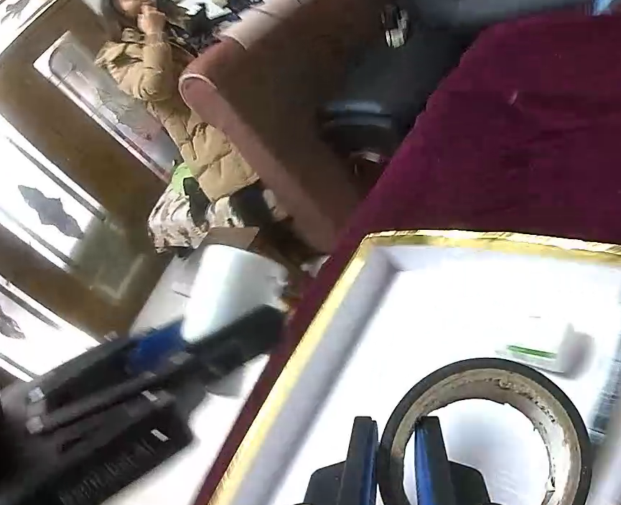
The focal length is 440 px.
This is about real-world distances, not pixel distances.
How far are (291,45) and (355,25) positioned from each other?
0.296m

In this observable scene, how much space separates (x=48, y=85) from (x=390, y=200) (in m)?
2.803

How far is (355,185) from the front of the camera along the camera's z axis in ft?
4.830

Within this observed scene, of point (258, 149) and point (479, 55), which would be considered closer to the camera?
point (479, 55)

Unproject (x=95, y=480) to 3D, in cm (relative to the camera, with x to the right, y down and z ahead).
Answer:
(-5.7, 5.4, 9.2)

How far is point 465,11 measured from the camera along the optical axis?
1191mm

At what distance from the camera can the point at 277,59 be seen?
125.8 centimetres

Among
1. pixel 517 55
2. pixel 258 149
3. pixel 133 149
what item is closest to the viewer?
pixel 517 55

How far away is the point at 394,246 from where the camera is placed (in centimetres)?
31.7

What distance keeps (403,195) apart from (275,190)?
104.0 cm

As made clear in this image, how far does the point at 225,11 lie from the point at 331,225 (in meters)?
0.832

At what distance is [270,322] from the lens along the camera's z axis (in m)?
0.163

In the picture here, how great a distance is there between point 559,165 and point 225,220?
1.458 metres

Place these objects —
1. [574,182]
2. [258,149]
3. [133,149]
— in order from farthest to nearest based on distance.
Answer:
[133,149]
[258,149]
[574,182]

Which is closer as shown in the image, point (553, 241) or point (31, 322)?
point (553, 241)

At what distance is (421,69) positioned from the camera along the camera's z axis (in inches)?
50.07

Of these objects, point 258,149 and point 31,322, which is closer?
point 258,149

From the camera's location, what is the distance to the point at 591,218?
0.846 ft

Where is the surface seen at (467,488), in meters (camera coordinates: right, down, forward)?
(0.032, 0.049, 0.079)

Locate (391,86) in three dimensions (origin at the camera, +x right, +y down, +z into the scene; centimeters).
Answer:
(21.9, -49.4, 122.6)

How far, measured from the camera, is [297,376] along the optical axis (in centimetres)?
29.1

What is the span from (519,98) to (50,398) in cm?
44.7

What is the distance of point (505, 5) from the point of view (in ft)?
3.572
